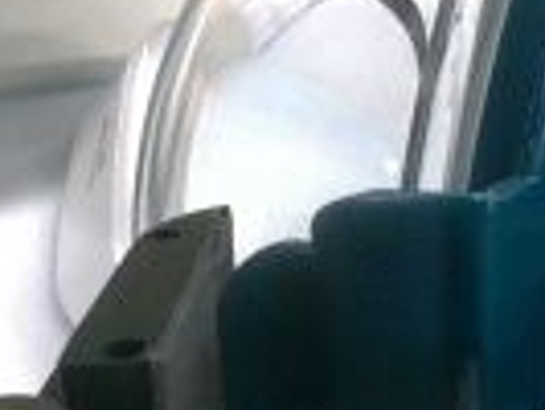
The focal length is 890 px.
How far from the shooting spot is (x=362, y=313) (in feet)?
0.305

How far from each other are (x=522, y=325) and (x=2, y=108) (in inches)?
10.91

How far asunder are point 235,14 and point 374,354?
8.8 cm

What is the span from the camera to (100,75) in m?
0.371

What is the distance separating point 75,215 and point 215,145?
0.170 metres

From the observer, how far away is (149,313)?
88 mm

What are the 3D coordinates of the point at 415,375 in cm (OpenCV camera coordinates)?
(1.5, 1.8, 9.2)

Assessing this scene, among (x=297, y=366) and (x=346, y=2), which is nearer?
(x=297, y=366)

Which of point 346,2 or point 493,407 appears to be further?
point 346,2

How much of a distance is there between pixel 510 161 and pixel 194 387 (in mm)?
42

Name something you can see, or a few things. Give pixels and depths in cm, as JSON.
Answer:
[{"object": "container", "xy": [325, 59], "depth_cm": 13.9}]

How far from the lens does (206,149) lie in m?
0.159

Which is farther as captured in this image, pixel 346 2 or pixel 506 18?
pixel 346 2

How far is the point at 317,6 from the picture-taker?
0.145m

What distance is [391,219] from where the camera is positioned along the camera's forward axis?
9.0 cm

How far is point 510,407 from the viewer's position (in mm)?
95

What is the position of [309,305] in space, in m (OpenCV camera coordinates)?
(0.004, 0.011, 0.100)

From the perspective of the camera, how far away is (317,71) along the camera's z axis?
14.0 cm
